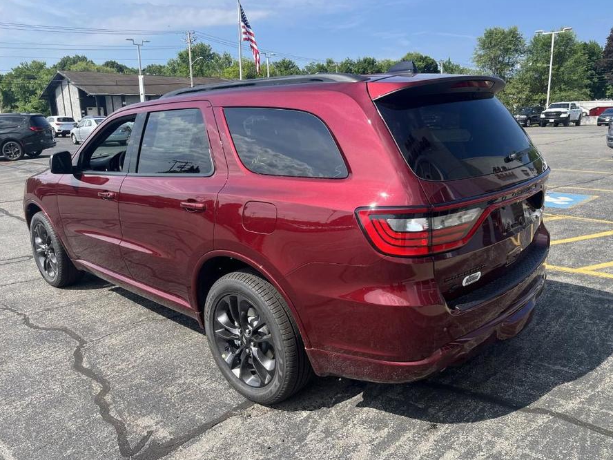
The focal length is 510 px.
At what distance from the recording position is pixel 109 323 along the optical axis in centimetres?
423

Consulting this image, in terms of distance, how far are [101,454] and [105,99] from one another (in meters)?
58.1

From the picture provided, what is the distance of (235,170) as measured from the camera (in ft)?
9.72

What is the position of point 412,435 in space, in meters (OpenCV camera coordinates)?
(0.55, 1.06, 2.64)

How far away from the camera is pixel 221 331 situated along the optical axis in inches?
124

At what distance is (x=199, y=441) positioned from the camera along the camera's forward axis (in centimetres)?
267

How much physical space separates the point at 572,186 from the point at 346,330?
364 inches

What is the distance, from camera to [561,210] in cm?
793

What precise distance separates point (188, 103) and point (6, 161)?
20.4 m

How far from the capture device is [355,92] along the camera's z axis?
2.56 metres

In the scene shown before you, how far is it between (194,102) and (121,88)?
5666 centimetres

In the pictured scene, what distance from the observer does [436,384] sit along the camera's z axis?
10.2 ft

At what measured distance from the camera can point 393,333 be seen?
2.35 meters

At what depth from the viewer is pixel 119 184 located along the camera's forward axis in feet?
12.5

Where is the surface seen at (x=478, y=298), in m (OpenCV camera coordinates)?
(0.86, 0.34, 2.55)

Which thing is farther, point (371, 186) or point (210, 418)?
point (210, 418)

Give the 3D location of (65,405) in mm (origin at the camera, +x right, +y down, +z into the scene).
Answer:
(-1443, 1047, 3059)

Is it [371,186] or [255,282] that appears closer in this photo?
[371,186]

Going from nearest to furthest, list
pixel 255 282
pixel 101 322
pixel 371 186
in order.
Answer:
pixel 371 186 → pixel 255 282 → pixel 101 322

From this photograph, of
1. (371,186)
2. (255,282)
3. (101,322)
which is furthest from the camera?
(101,322)

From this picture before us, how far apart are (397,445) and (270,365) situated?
32.3 inches

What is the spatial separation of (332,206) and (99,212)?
7.97 feet

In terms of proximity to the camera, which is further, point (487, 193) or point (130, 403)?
point (130, 403)
